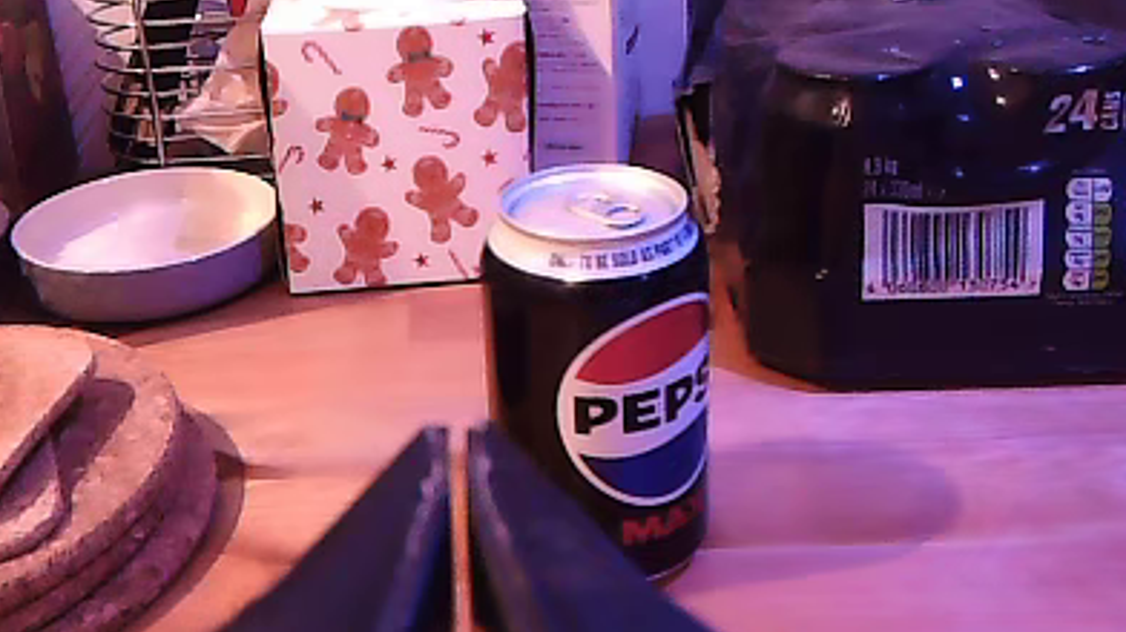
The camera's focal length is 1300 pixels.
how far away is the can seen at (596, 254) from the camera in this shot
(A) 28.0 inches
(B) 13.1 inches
B
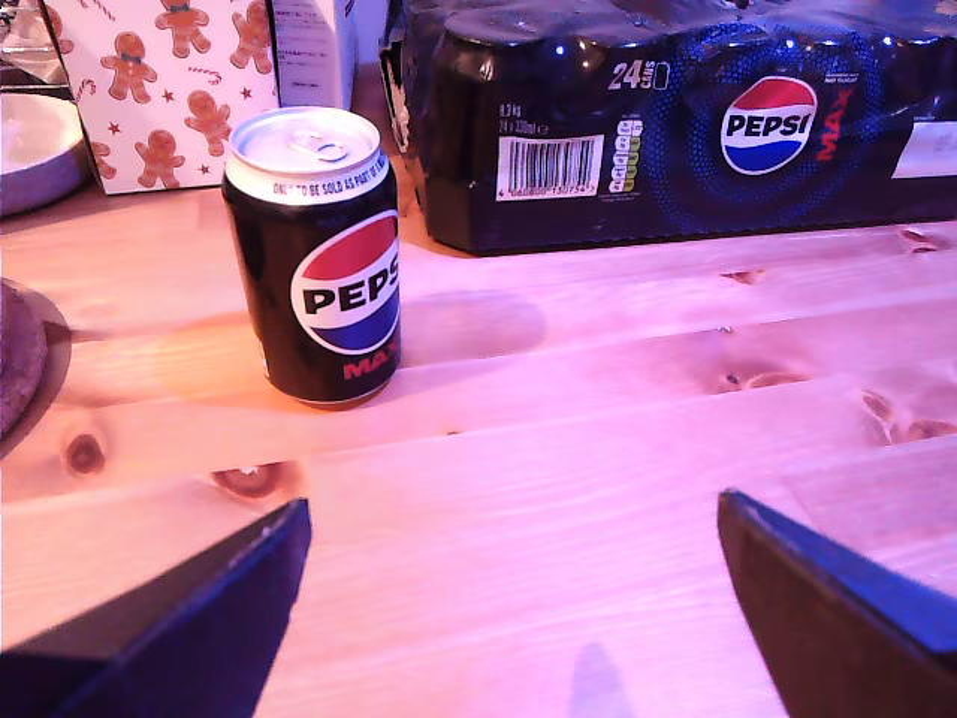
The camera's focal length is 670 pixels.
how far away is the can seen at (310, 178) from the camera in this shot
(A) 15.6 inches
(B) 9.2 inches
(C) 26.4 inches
B
